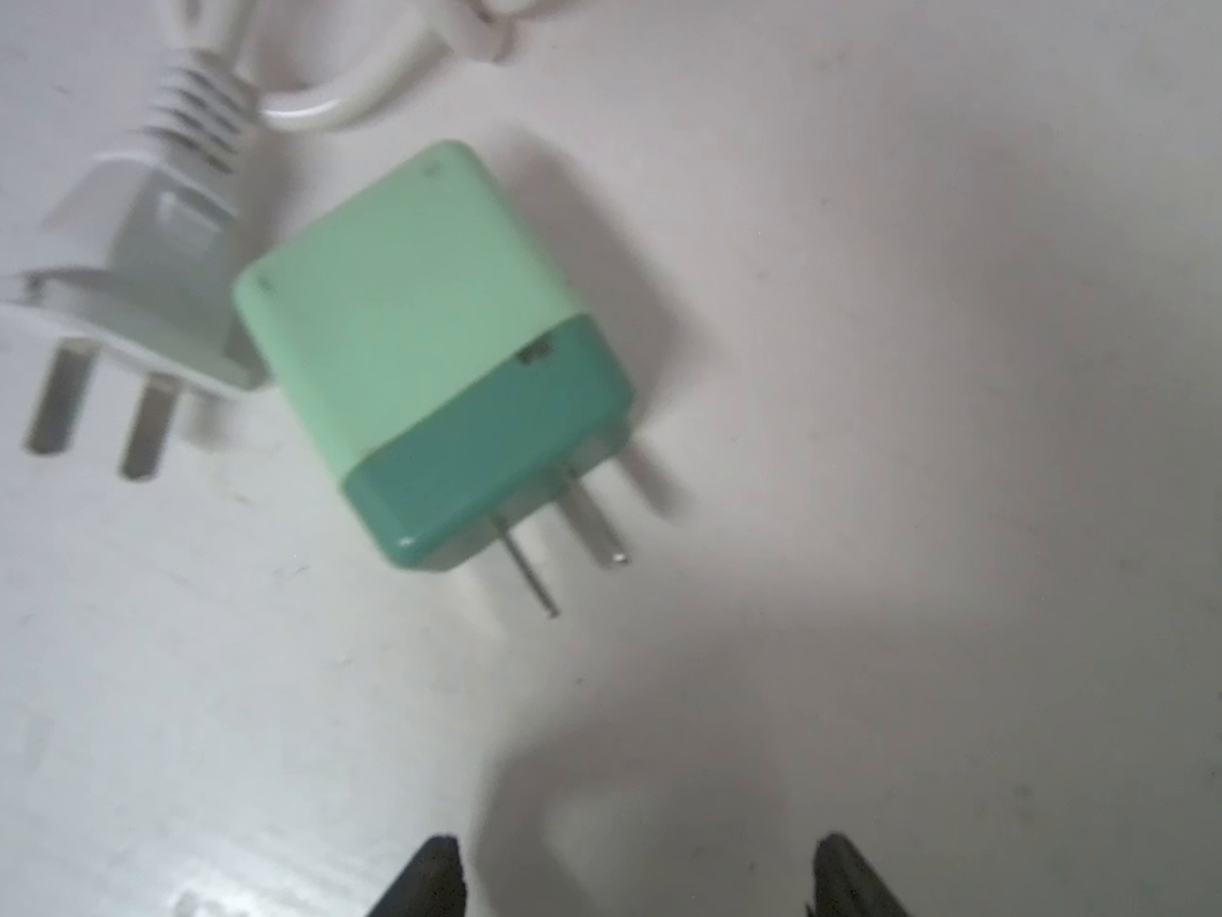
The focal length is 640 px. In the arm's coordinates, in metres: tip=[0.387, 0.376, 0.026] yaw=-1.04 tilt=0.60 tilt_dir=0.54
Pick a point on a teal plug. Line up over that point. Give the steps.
Teal plug: at (425, 332)
Where the gripper would land: (632, 838)
Offset right in the picture ~ -0.029 m
Offset up in the picture ~ 0.071 m
Picture right, in the arm's axes = (cos(yaw), sin(yaw)) = (cos(-1.04), sin(-1.04)) = (0.506, -0.862)
Picture up, in the arm's axes = (-sin(yaw), cos(yaw)) = (0.862, 0.506)
Move = offset right * picture right + offset up * picture up = -0.029 * (0.506, -0.862) + 0.071 * (0.862, 0.506) = (0.047, 0.061) m
Goal = tip + move = (0.387, 0.376) + (0.047, 0.061) = (0.434, 0.437) m
Length of the move = sqrt(0.047**2 + 0.061**2) = 0.077 m
Lined up already (within 0.02 m)? 0.077 >= 0.02, so no
